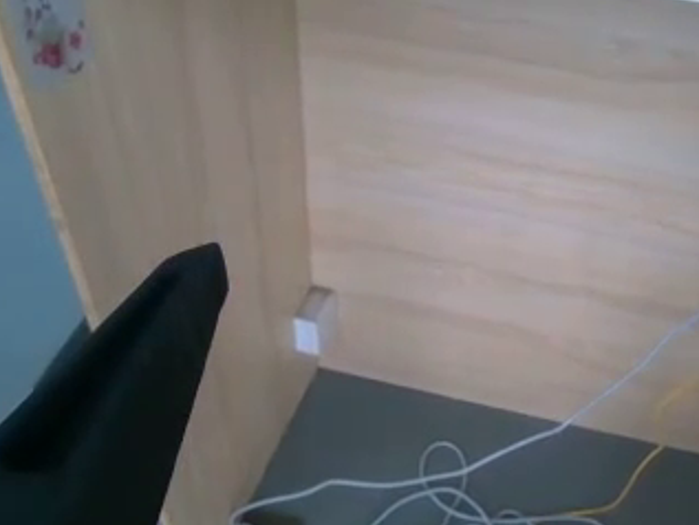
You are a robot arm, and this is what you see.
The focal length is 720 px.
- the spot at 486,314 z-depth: 1190 mm
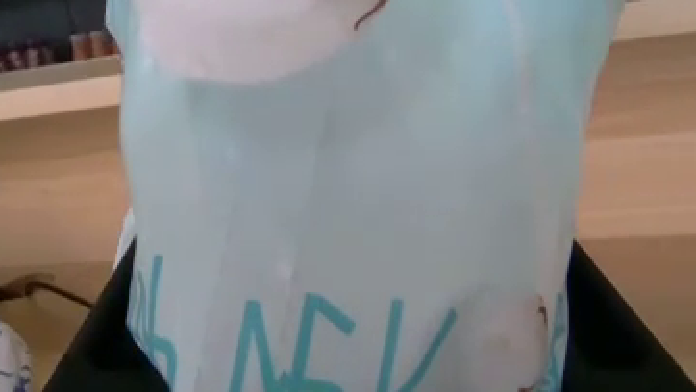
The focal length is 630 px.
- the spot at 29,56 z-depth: 1929 mm
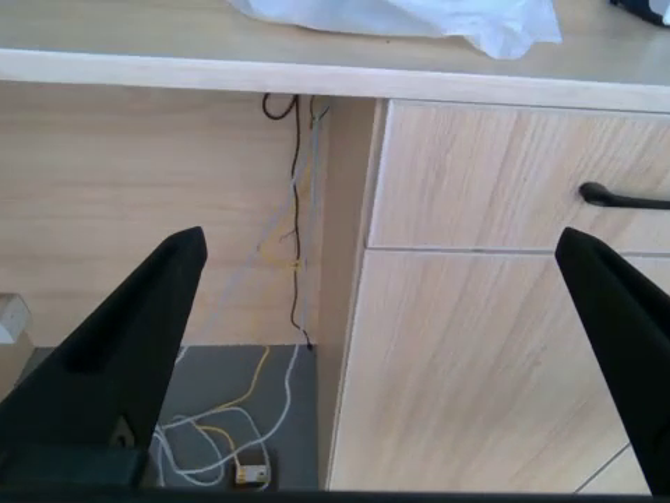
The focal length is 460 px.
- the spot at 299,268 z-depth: 1072 mm
